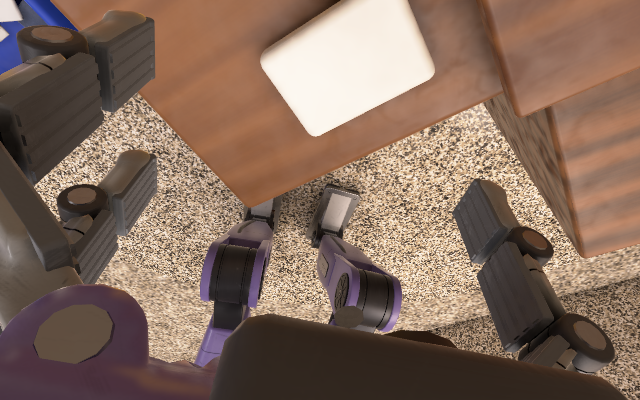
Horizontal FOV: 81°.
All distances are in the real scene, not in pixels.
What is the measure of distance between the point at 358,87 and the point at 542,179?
0.336 m

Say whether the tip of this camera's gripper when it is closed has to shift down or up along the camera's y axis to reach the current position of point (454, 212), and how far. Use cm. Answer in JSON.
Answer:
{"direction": "down", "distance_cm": 2.2}

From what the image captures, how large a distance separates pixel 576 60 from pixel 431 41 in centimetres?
12.0

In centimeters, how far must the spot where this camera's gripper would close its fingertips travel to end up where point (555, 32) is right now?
26.2

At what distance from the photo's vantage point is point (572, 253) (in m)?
1.140

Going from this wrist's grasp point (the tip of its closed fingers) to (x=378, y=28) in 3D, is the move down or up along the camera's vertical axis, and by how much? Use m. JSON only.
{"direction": "up", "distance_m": 0.129}

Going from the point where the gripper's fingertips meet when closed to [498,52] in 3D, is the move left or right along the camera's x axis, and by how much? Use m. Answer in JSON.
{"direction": "right", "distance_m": 0.148}

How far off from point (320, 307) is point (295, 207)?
0.495m

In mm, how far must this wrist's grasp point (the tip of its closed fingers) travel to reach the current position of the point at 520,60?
250

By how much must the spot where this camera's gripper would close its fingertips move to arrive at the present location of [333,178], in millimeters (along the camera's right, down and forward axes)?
(36, -40, 836)

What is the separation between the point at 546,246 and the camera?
5.05 inches

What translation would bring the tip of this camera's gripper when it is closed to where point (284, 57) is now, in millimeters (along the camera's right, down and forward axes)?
(-31, -112, 186)

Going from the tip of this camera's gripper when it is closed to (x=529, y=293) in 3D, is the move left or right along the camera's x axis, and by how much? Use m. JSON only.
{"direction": "right", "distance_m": 0.063}

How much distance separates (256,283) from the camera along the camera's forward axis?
559 mm

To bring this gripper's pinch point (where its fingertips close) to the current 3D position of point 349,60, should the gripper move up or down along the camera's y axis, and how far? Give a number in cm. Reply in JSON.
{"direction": "up", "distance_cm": 10.9}

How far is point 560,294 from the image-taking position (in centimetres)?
127.4

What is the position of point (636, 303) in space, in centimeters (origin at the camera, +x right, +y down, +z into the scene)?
(97.1, 31.7, 115.2)

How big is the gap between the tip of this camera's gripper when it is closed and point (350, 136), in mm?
277

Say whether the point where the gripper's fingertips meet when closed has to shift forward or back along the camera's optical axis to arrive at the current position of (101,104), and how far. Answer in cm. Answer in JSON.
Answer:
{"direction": "back", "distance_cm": 5.2}

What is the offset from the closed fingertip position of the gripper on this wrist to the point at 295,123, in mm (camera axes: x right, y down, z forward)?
(-26, -67, 261)
